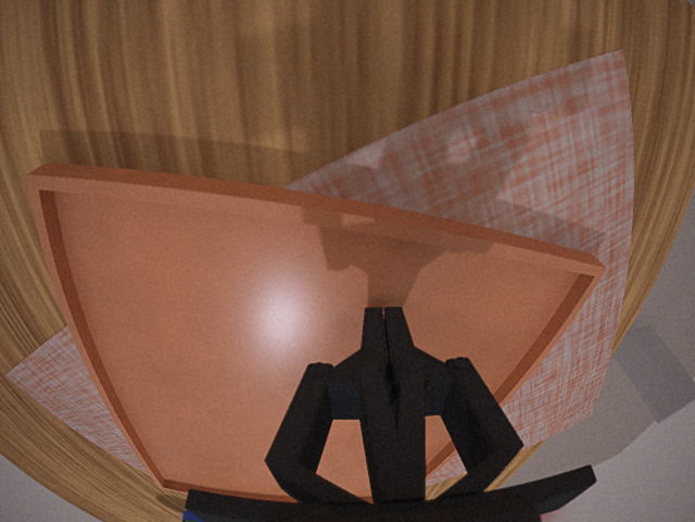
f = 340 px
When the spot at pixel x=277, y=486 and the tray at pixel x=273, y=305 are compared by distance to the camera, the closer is the tray at pixel x=273, y=305.
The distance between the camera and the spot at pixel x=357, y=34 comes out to 3.2 inches.
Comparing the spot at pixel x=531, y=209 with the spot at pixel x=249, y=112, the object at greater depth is the spot at pixel x=531, y=209.
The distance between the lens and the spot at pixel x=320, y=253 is 4.7 inches.
